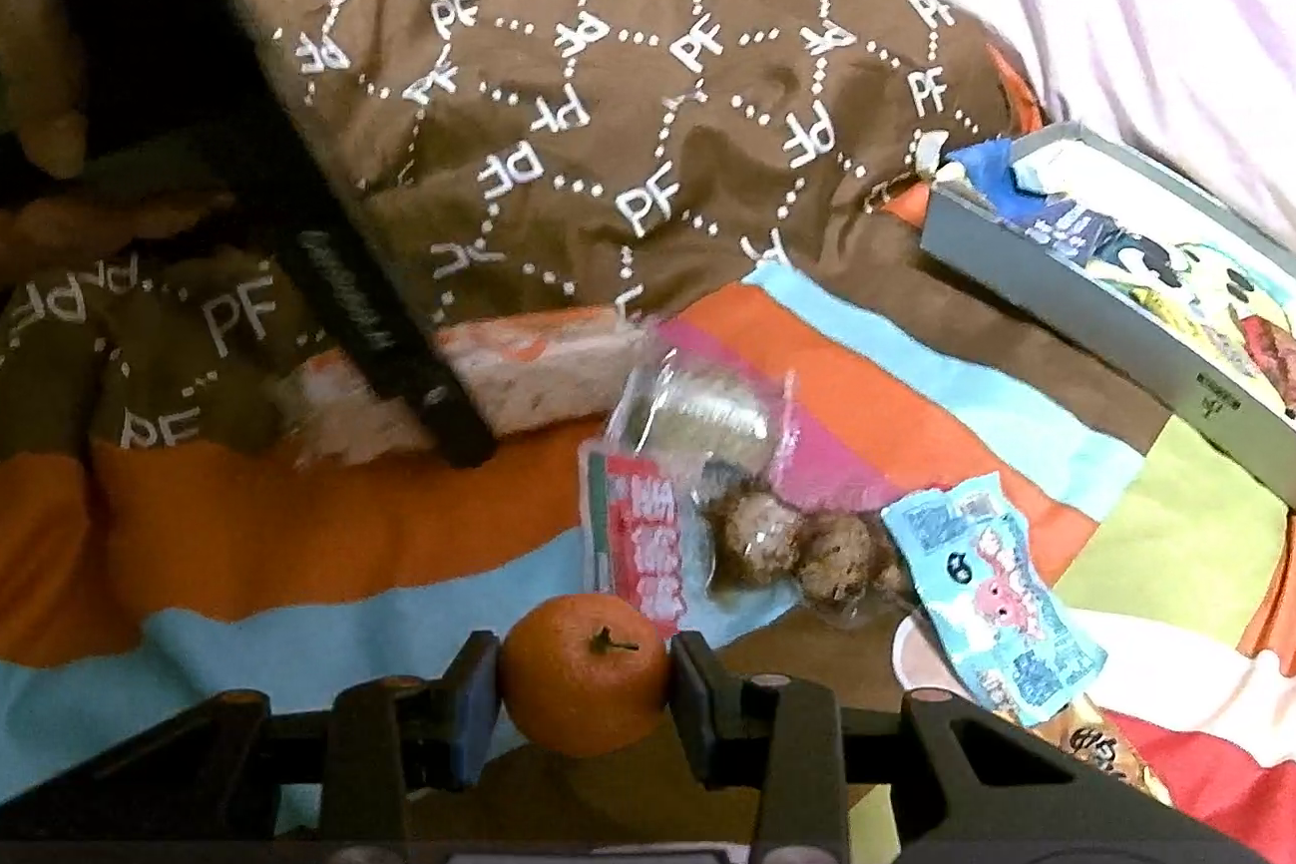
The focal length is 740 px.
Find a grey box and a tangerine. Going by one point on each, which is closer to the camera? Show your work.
Grey box: at (1077, 307), depth ≈ 27.3 cm
Tangerine: at (583, 672), depth ≈ 13.2 cm
Compare the depths: 13.2 < 27.3
Closer: tangerine
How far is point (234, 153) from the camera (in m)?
0.126
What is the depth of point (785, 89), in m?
0.340
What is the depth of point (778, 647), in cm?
22.0
